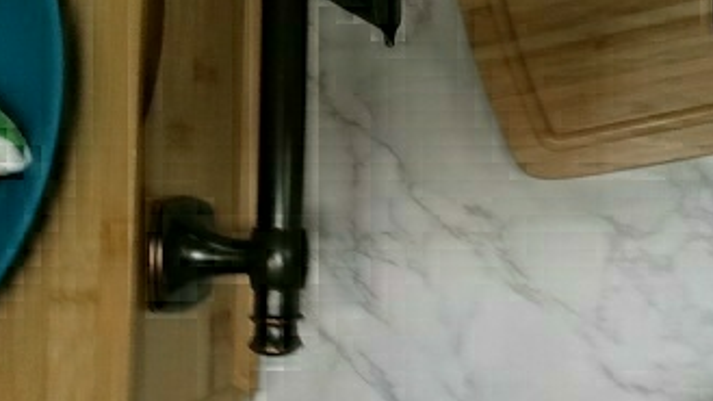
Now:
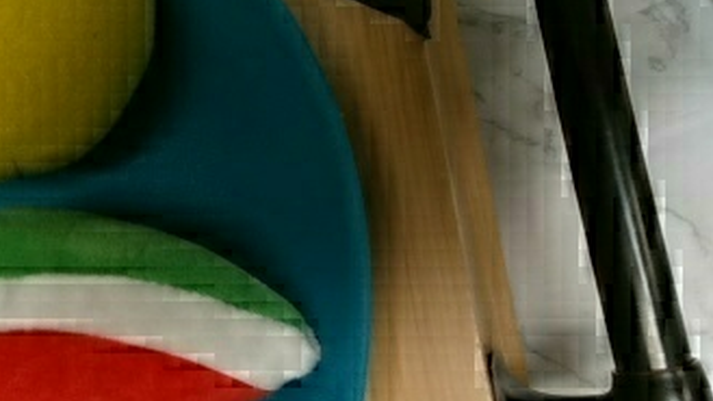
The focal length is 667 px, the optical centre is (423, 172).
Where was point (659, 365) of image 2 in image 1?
[278, 224]
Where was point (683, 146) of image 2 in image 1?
[407, 104]
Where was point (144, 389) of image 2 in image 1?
out of view
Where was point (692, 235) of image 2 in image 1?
[397, 167]
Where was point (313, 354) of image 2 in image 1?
[27, 163]
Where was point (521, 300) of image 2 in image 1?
hidden
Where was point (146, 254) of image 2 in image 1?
out of view
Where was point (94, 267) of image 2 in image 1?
out of view
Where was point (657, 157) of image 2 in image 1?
[389, 108]
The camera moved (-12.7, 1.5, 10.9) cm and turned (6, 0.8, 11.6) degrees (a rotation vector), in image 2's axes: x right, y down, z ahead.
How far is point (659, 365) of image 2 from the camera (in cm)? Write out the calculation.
In image 1: (278, 224)
Lens distortion: small
With the camera's turn undone = (278, 224) rotated by (-6, -0.8, -11.6) degrees = (287, 325)
Parallax in x = 287 - 659 = -372 px
Pixels from centre = 287 - 423 = -136 px
Depth = (focal length * move right - pixels from centre * move ahead) / parallax = (667 * (-12.7) - (-136) * 10.9) / (-372) = (-8470.9 - (-1482.4)) / (-372) = -6988.5 / (-372) = 18.8 cm
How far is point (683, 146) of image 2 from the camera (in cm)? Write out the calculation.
In image 1: (407, 104)
Lens distortion: small
With the camera's turn undone = (407, 104) rotated by (-6, -0.8, -11.6) degrees = (392, 179)
Parallax in x = 392 - 683 = -291 px
Pixels from centre = 392 - 423 = -31 px
Depth = (focal length * move right - pixels from centre * move ahead) / parallax = (667 * (-12.7) - (-31) * 10.9) / (-291) = (-8470.9 - (-337.9)) / (-291) = -8133 / (-291) = 27.9 cm
